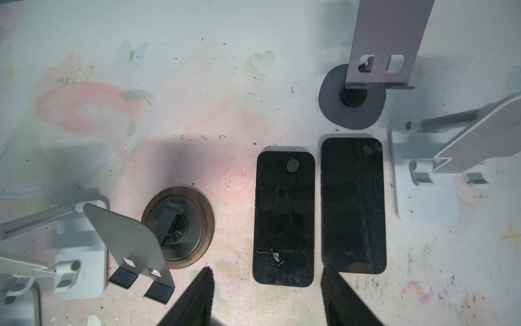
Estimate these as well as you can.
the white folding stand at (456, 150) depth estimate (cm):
15.5
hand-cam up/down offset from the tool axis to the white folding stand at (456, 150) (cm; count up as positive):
3.2
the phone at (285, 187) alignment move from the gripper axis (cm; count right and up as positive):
2.6, -3.3
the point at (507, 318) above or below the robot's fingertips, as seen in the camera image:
below
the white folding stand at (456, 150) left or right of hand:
right
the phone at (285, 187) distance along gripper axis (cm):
13.2
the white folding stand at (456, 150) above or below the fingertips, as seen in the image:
above
